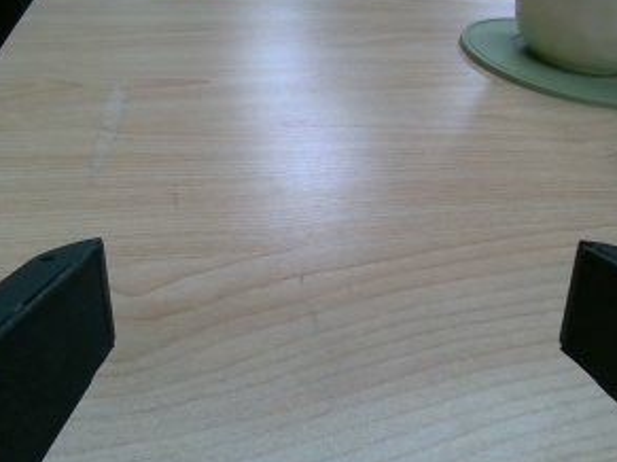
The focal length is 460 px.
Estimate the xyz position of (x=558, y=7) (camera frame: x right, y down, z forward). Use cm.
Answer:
(15.6, -14.0, 29.0)

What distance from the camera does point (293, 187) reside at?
203 mm

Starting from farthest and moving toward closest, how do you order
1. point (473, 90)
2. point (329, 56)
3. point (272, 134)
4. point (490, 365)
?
point (329, 56)
point (473, 90)
point (272, 134)
point (490, 365)

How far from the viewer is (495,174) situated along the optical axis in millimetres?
225

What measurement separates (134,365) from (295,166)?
116 mm

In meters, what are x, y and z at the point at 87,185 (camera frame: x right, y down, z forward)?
(-0.093, -0.019, 0.191)

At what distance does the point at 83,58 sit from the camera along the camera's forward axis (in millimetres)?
280

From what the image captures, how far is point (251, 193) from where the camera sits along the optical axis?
0.197m

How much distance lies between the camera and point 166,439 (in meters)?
0.119

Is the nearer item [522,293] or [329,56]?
[522,293]

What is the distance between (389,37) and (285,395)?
0.996 feet

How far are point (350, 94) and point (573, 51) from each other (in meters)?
0.155

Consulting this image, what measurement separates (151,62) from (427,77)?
0.177 m

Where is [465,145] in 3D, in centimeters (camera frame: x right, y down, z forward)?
(8.2, -4.5, 24.4)

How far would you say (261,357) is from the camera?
140mm

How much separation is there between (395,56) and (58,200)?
0.797 feet

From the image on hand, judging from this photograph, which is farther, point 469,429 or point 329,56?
point 329,56

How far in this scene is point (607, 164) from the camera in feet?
0.795

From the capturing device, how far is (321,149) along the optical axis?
228mm

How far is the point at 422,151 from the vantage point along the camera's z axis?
0.235 meters

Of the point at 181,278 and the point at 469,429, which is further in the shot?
the point at 181,278

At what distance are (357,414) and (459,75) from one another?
25.4 cm

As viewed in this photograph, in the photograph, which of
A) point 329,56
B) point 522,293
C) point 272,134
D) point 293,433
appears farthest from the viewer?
point 329,56
